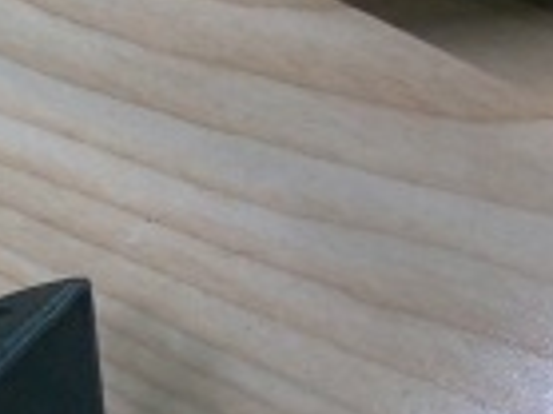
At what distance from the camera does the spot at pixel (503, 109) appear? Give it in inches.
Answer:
approx. 4.8 inches
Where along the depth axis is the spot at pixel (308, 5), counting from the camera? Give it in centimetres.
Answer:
approx. 13.7 centimetres
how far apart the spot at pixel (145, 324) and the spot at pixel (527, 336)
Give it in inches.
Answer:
approx. 1.9 inches
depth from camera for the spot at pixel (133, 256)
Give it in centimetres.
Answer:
approx. 11.6 centimetres
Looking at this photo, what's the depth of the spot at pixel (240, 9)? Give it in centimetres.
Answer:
approx. 13.8 centimetres
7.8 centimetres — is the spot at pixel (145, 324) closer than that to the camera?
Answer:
nope
